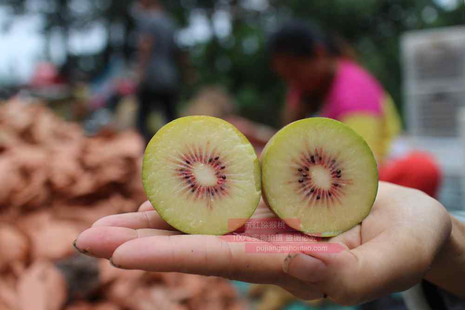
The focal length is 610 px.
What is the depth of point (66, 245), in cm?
34.9
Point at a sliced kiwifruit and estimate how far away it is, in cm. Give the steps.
Location: (202, 175)
Edges: (160, 130), (244, 222)
Span in the image = sqrt((244 - 160)^2 + (222 - 130)^2) = 125 px
Physical span ≈ 5.0 cm
Distance = focal length * physical span / span in the image = 610 * 5.0 / 125 = 24.4 cm
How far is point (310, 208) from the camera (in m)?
0.243
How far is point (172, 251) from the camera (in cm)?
20.5
